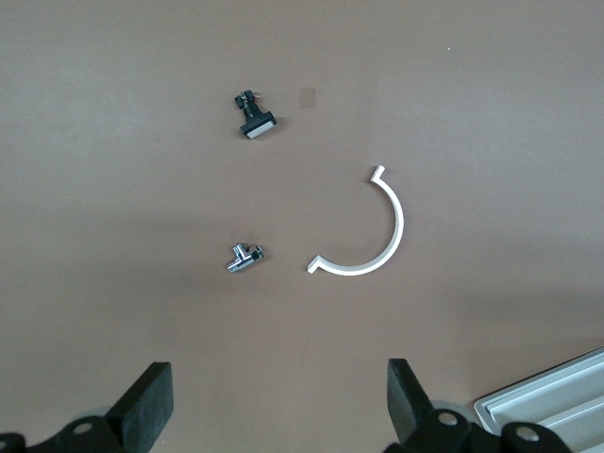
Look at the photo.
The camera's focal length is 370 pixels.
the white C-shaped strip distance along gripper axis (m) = 0.408
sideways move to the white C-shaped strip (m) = right by 0.032
